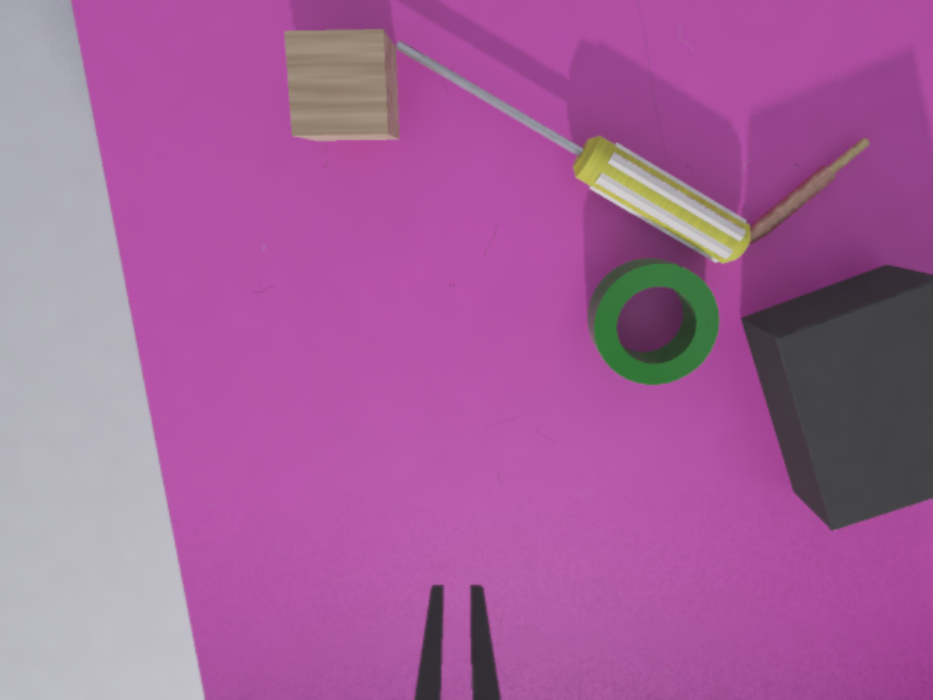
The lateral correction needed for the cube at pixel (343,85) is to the left.
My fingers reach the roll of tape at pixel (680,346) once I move 9 cm to the right, 2 cm up and 14 cm forward.
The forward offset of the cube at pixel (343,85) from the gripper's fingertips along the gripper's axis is 13 cm.
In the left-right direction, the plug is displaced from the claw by 14 cm to the right.
